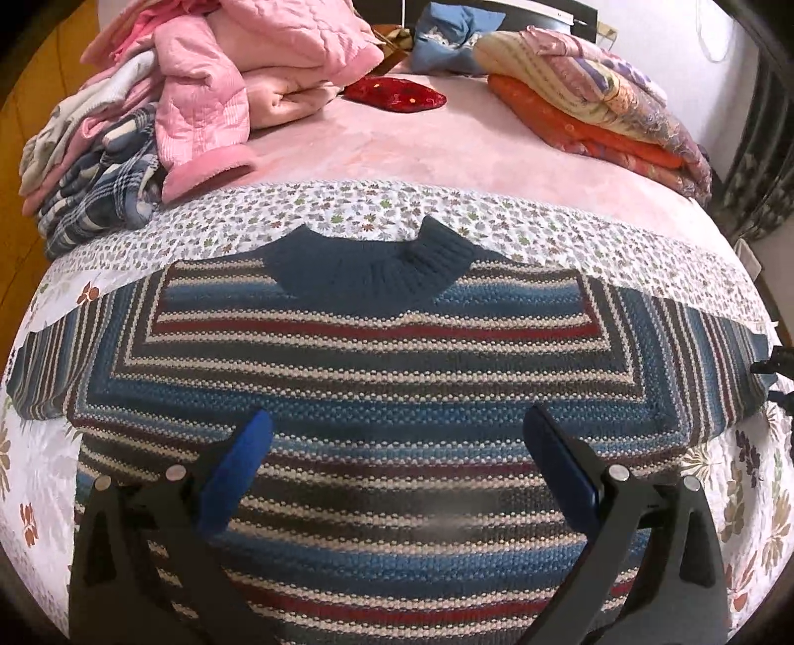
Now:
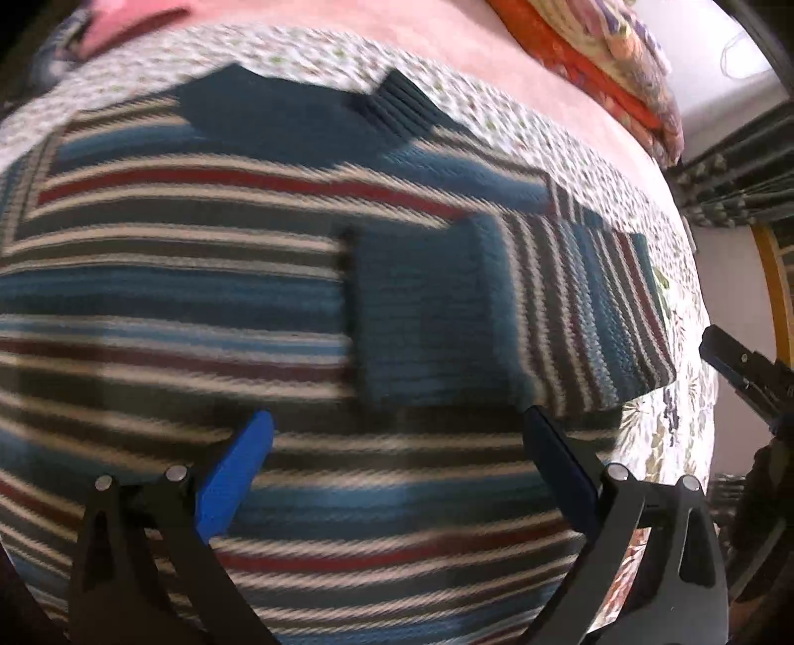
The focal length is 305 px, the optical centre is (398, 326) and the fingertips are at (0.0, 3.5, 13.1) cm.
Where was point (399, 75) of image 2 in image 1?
[436, 222]
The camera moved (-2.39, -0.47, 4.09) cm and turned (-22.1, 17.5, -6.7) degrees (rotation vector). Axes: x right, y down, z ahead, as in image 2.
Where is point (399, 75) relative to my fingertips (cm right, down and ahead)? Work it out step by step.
In image 1: (436, 222)
Lens distortion: large, but it has little effect on this depth
Corrected for the turn = (436, 222) rotated by (22.1, -17.5, 6.7) degrees = (362, 62)
Parallax in x = 362 - 399 = -37 px
Pixels from centre = 362 - 398 = -36 px
Depth = (focal length × move right - pixels from centre × move ahead) / parallax = (305 × (-2.39) - (-36) × 4.09) / (-37) = (-728.95 - (-147.24)) / (-37) = -581.71 / (-37) = 15.7 cm
Right of the camera ≈ 0.0 cm
Down from the camera ≈ -17.3 cm
From the fingertips = (right, down, depth) - fingertips = (0.0, -17.3, 15.7) - (0.0, 3.5, 13.1) = (0.0, -20.8, 2.6) cm
Would the fingertips close on that exact spot? no
